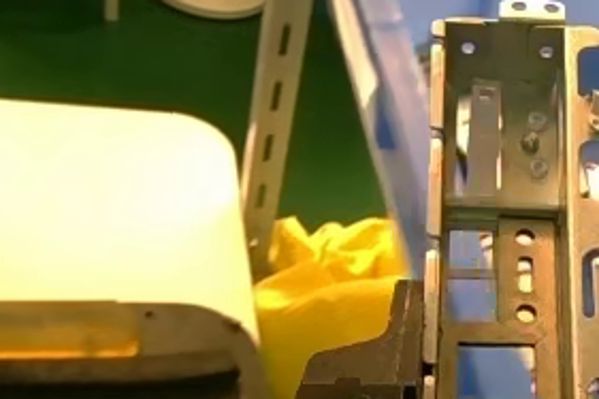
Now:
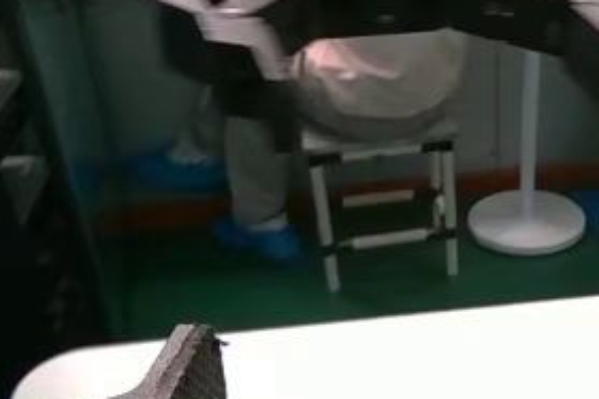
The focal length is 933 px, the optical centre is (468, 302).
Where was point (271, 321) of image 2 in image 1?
out of view
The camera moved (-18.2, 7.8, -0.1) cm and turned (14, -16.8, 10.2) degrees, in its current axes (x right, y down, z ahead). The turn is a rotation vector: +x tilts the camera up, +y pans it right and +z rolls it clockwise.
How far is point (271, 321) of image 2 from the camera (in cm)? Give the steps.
In image 1: out of view, so can't triangulate
Estimated depth ≈ 228.1 cm
